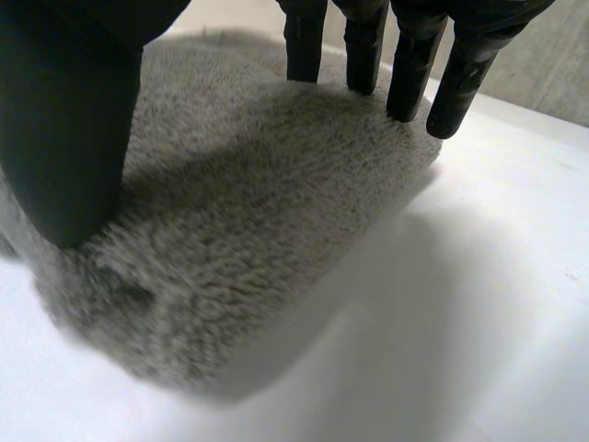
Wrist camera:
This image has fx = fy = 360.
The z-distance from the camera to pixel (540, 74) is 515 mm.
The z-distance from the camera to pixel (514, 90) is 544 mm.
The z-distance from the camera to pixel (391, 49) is 680 mm.
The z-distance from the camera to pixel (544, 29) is 499 mm.
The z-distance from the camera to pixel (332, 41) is 786 mm.
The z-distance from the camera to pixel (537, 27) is 504 mm.
